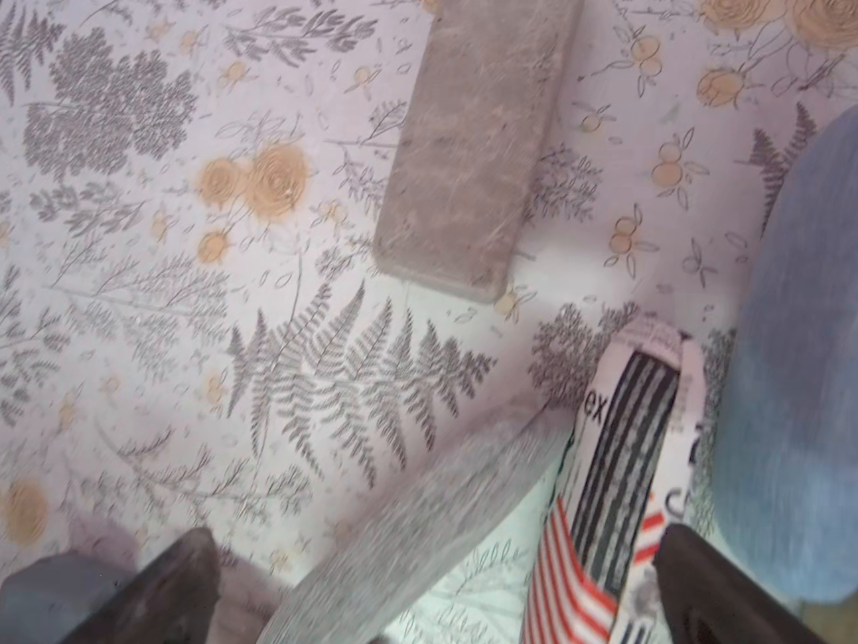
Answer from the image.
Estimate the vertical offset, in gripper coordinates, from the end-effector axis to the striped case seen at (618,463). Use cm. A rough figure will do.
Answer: 3 centimetres down.
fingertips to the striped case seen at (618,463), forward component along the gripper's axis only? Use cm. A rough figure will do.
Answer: 6 centimetres forward.
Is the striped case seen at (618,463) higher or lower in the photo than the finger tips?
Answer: Higher.
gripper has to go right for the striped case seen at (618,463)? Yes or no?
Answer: yes
